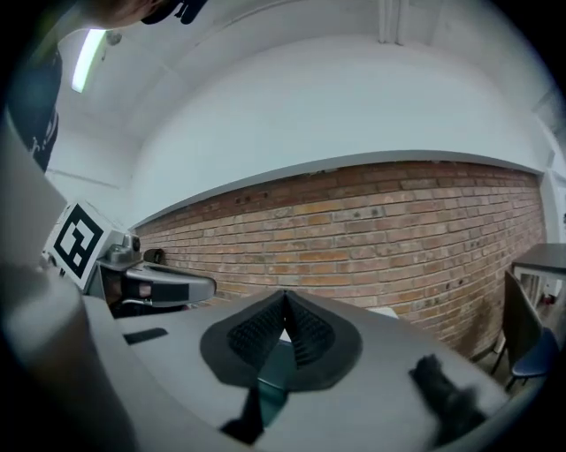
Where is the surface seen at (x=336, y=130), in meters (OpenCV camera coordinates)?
(0.229, -0.424, 0.498)

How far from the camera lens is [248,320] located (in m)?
0.062

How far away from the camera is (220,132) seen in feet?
2.406

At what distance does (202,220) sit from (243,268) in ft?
1.626

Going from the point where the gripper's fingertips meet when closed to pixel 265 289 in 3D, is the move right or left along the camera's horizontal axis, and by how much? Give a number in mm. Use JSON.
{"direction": "left", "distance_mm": 97}

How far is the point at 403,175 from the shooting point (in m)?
0.506

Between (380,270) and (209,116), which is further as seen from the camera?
(209,116)

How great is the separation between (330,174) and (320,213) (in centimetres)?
20.5

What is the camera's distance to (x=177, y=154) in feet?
2.972

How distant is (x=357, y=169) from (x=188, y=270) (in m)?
1.346

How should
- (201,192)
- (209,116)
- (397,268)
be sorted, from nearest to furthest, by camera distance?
(397,268), (201,192), (209,116)

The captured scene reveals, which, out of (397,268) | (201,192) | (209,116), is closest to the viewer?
(397,268)

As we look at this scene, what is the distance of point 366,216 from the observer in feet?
1.827

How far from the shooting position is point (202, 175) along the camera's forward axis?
0.737 meters

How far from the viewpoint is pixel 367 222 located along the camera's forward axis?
1.817 ft

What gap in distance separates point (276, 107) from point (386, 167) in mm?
679

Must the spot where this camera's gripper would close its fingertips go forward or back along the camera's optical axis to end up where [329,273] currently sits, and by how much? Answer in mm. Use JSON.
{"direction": "forward", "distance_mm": 480}

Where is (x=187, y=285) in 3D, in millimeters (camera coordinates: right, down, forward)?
(-105, 64, 117)

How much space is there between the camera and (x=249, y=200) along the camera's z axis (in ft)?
2.507

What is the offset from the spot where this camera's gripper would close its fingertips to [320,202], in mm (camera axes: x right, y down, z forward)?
(180, -165, 525)

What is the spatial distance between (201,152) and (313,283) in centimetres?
108.5

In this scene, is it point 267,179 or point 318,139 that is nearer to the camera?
point 318,139

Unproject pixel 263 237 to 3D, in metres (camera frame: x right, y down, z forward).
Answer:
(-0.113, 0.062, 0.714)

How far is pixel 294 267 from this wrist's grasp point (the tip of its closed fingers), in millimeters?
561

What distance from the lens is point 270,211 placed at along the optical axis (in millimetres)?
715

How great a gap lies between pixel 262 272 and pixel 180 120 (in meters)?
1.767
